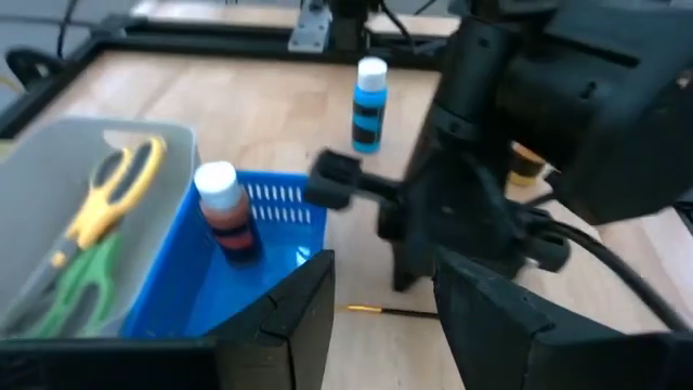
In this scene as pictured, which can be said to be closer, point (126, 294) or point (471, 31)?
point (471, 31)

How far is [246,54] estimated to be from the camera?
0.51 m

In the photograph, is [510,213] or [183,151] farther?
[183,151]

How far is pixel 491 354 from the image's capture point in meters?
0.07

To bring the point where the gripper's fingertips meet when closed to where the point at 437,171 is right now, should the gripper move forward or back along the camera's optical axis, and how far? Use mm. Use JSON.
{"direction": "forward", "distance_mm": 88}

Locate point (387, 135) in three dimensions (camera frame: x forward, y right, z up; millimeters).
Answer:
(416, 44, 74)

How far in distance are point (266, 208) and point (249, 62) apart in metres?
0.29

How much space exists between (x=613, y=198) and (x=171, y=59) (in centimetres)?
56.1

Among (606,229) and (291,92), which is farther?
(291,92)

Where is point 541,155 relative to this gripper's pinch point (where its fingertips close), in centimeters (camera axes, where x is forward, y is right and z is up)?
(3.5, 7.0, 3.7)

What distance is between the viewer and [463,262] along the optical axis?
0.306 feet

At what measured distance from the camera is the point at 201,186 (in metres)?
0.22

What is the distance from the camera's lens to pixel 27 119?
15.97 inches

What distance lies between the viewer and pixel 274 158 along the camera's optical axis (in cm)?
38.6

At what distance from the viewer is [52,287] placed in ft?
0.84

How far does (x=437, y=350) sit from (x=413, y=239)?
0.13m

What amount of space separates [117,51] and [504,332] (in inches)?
25.05

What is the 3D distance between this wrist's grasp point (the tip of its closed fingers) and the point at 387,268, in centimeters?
20.1

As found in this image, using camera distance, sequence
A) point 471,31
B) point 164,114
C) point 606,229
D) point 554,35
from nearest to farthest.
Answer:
point 554,35, point 471,31, point 606,229, point 164,114

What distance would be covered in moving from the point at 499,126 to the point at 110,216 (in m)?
0.28

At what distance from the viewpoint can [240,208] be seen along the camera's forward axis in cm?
24.6

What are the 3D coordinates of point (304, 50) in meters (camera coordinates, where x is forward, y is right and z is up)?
(0.493, -0.063, 0.209)

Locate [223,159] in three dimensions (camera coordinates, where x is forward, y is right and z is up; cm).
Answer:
(38.3, -13.8, 4.2)

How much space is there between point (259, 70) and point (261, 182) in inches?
10.47

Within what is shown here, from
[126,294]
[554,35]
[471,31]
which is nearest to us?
[554,35]

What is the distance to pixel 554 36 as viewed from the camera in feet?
0.46

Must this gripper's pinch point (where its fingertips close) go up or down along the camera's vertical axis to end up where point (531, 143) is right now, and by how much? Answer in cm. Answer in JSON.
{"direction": "up", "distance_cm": 4.2}
